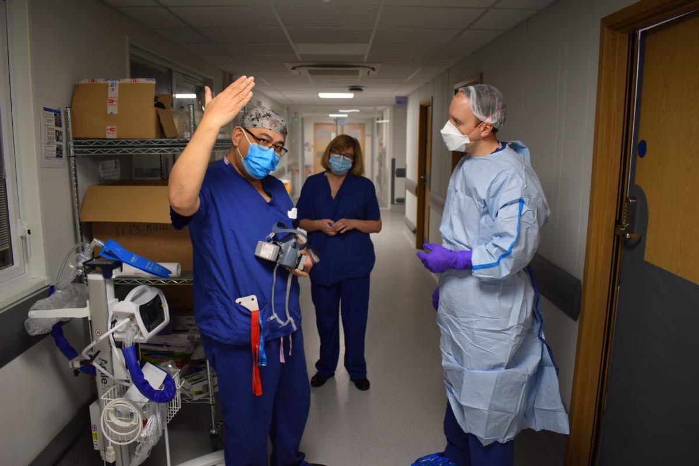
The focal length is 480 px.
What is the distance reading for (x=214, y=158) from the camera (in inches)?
181

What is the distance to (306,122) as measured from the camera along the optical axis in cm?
1279

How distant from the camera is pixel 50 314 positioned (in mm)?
1699

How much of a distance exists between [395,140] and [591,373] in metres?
8.16

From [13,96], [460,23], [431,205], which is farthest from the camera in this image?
[431,205]

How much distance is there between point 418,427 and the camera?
2445 mm

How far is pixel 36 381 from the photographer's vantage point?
1.98 meters

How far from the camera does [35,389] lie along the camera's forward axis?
1.97 metres

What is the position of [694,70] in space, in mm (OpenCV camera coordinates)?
(1096, -517, 1526)

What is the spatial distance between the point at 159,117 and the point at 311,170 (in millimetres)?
10572

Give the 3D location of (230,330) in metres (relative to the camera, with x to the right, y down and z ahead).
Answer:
(-0.40, 0.33, 1.61)

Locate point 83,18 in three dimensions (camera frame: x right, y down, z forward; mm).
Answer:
(-1314, -1061, 2375)

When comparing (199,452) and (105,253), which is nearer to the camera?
(105,253)

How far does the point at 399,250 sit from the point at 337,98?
117 inches

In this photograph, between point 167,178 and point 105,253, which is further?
point 167,178

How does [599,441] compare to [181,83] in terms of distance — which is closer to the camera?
[599,441]

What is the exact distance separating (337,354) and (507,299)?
136cm

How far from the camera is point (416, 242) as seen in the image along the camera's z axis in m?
6.70

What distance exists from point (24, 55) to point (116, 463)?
163 cm

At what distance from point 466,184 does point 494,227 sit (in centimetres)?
23

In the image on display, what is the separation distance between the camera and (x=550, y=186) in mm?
2441

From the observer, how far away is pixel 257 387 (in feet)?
5.46

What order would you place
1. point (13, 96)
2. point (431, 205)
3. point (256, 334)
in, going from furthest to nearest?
point (431, 205) > point (13, 96) > point (256, 334)
